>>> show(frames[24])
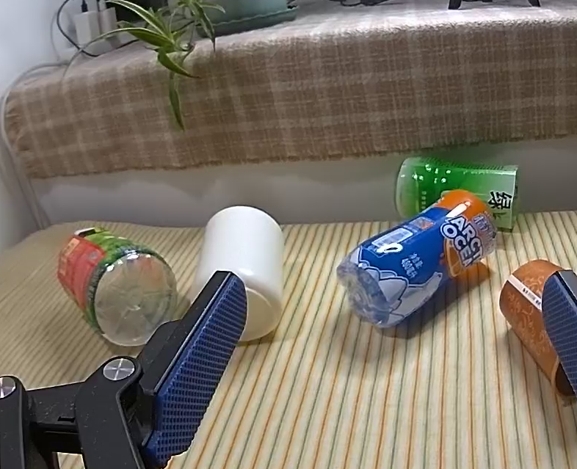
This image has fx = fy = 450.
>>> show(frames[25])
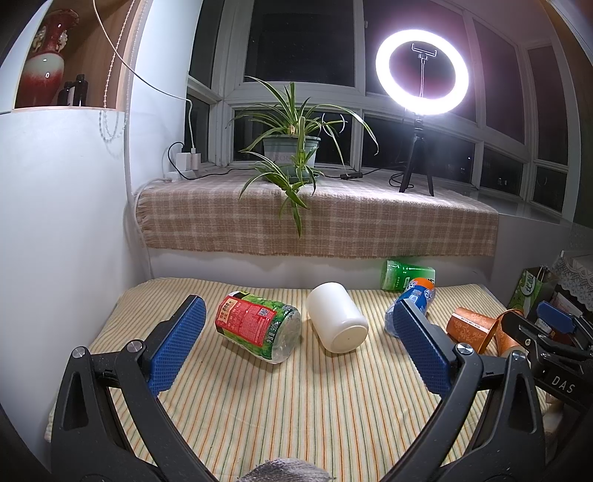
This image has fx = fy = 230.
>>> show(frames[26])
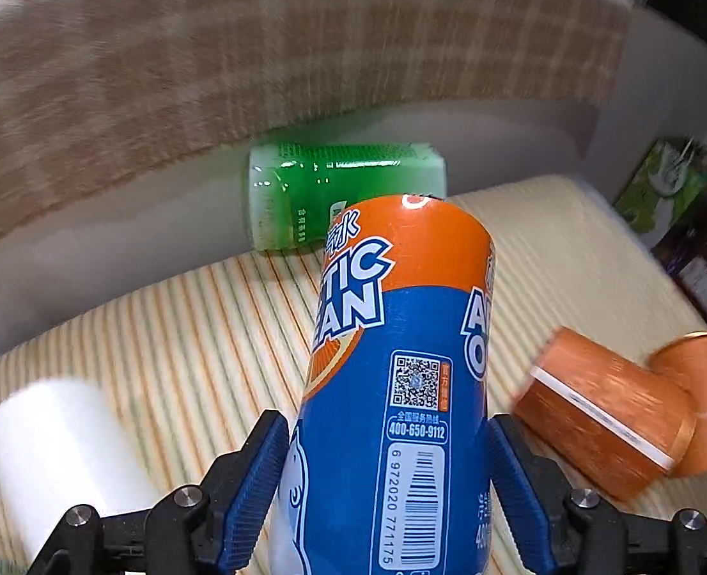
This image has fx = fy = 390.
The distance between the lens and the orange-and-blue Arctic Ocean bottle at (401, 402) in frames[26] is 94 mm.
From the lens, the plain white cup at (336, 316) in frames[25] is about 291 mm away.
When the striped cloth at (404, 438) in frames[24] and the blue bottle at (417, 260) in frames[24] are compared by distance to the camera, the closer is the striped cloth.
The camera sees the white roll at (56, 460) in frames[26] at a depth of 151 mm.
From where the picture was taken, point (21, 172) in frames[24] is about 612 mm away.
